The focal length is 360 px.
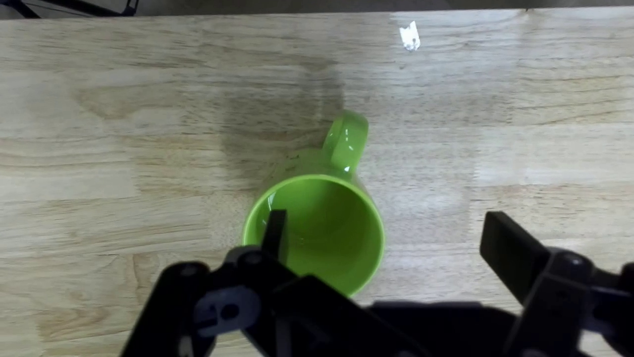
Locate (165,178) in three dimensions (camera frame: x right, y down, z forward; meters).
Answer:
(-0.126, -0.001, 0.300)

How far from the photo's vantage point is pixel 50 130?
0.942 feet

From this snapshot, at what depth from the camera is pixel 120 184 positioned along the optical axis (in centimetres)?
30.0

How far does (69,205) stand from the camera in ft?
1.00

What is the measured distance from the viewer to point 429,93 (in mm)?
287

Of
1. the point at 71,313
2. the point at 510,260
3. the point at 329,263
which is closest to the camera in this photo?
the point at 510,260

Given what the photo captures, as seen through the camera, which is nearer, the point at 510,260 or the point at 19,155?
the point at 510,260

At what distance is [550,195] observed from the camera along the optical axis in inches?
12.33

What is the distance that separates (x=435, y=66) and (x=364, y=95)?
0.194 feet

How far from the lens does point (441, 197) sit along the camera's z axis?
0.31 meters

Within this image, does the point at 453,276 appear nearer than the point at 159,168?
No

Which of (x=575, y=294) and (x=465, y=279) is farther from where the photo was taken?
(x=465, y=279)

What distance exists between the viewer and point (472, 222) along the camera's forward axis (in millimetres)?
318

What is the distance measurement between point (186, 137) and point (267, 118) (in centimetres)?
6.7

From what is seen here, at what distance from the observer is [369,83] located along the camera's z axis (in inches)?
11.19

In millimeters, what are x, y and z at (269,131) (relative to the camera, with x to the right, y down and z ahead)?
(-39, -39, 292)

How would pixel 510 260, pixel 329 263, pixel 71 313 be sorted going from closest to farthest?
pixel 510 260, pixel 329 263, pixel 71 313

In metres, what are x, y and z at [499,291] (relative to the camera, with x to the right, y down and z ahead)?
(0.167, 0.103, 0.337)

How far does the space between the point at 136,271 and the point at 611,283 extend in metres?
0.33

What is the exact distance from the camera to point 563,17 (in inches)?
10.82

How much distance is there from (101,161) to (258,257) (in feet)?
0.79

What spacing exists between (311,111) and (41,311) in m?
0.30

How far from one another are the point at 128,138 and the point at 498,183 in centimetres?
30.7
